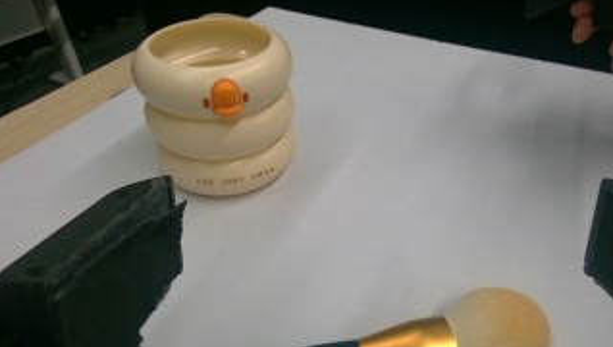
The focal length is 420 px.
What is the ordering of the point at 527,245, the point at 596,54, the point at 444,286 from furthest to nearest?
the point at 596,54
the point at 527,245
the point at 444,286

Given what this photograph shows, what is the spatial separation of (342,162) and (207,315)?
0.16 metres

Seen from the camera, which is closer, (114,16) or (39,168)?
(39,168)

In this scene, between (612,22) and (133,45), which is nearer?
(612,22)

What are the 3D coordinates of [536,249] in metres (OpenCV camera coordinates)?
(0.155, 0.051, 0.269)

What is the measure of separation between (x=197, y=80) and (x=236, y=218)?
0.10m

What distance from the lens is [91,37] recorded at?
230.7 cm

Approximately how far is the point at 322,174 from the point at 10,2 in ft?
5.93

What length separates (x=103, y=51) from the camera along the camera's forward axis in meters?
2.20

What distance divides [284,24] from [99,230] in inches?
20.75

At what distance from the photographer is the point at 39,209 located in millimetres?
307

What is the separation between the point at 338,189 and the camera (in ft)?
1.03

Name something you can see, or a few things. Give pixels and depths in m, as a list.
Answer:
- ringed holder (216, 106): 0.252 m

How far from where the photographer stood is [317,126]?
0.38 m

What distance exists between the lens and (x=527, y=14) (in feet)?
0.98

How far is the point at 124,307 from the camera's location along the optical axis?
0.235ft

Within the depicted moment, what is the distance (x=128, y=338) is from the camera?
0.07m

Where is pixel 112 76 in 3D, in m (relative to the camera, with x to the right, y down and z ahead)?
(-0.217, -0.110, 0.490)
